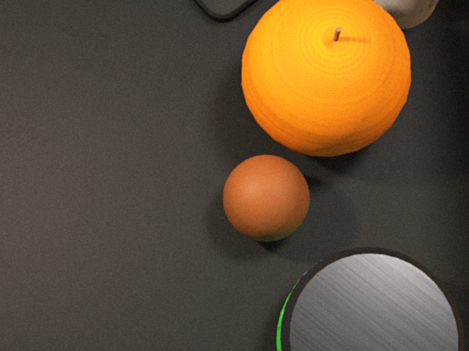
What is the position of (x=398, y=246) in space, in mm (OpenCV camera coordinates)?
(84, 37, 413)

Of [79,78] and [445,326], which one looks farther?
[79,78]

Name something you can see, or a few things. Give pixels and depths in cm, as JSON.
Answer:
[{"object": "ball", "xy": [266, 198], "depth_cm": 37.6}]

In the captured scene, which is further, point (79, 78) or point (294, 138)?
point (79, 78)

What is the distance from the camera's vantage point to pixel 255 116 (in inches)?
15.48

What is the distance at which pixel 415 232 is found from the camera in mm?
415

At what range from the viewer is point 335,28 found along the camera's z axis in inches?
14.26

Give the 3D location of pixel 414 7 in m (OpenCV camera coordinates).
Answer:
(0.094, -0.088, 0.422)

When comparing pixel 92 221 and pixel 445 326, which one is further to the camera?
pixel 92 221

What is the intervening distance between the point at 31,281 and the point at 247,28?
179 millimetres

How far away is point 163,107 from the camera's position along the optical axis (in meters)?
0.433

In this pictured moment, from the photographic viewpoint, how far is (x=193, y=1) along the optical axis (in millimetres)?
450

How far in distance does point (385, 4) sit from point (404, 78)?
0.066 m

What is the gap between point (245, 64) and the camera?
0.386 m

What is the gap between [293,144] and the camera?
0.385 m

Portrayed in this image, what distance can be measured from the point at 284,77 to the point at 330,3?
0.136 feet

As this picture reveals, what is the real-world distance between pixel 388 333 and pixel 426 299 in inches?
0.96

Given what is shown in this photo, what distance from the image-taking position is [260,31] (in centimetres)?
37.9
